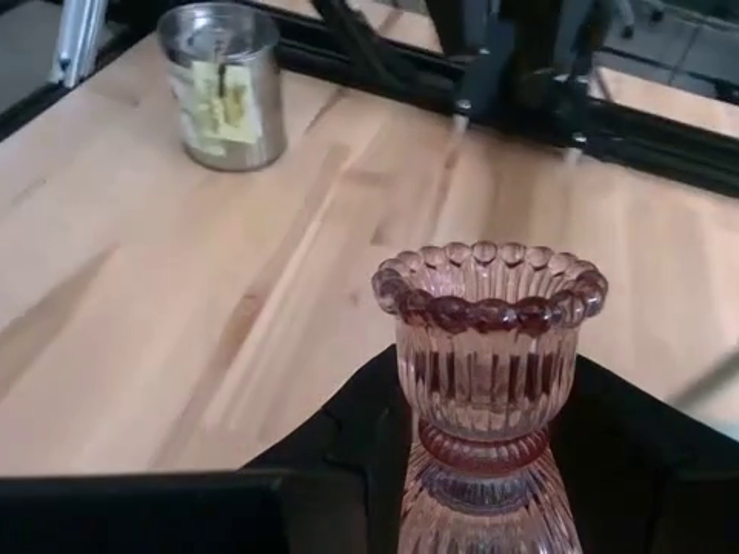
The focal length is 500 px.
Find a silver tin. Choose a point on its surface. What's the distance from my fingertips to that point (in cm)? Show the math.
Where the fingertips would meet: pixel (486, 363), depth ≈ 10.9 cm
Silver tin: pixel (217, 36), depth ≈ 32.2 cm
Forward = object depth − fingertip depth = 32.2 − 10.9 = 21.3 cm
Right of the fingertips ≈ -15.4 cm
Down from the fingertips ≈ -17.6 cm
Total distance = √(forward² + right² + down²) = √(21.3² + (-15.4)² + (-17.6)²) = 31.6 cm
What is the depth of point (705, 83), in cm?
250.1
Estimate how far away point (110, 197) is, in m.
0.335
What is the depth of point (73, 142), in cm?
36.1
